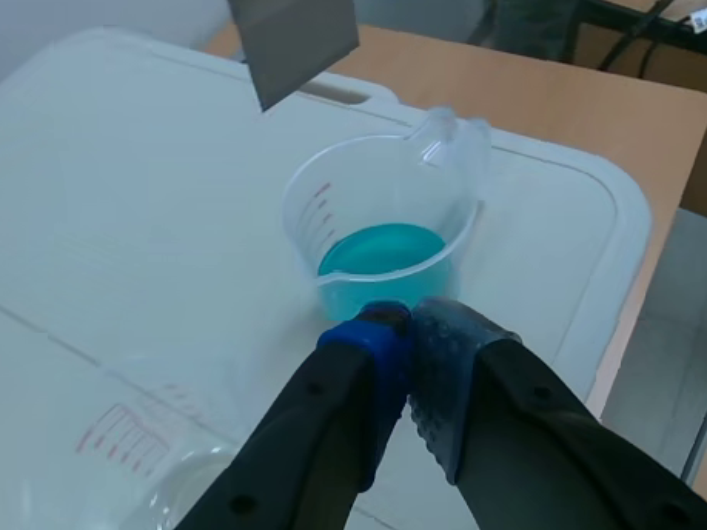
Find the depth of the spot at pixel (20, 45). I'd estimate 61 centimeters.
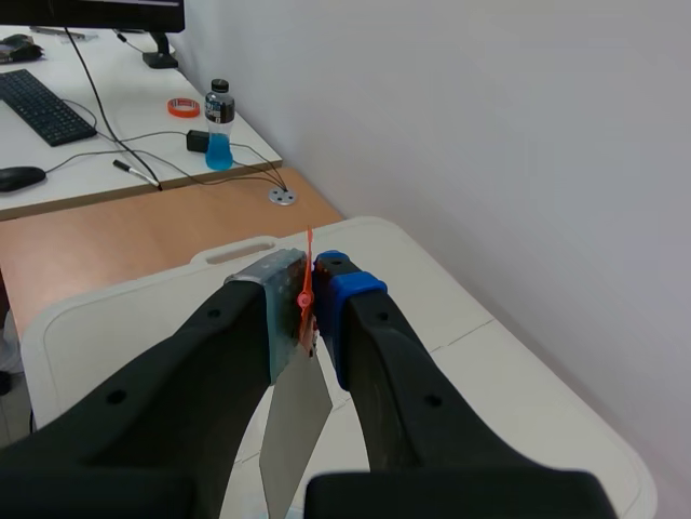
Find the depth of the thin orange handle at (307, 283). I'd estimate 13 centimeters.
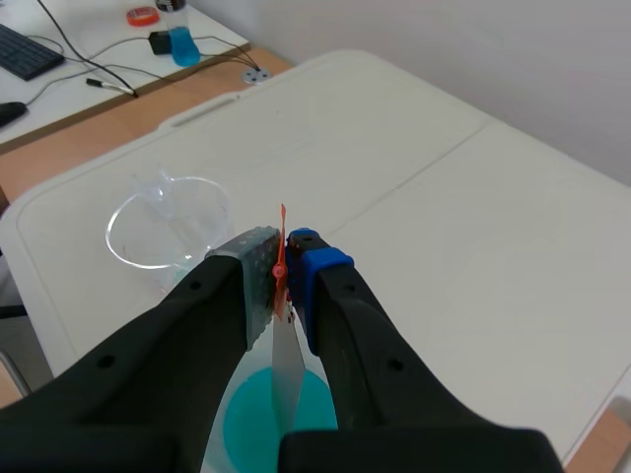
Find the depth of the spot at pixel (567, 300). I'd estimate 35 centimeters.
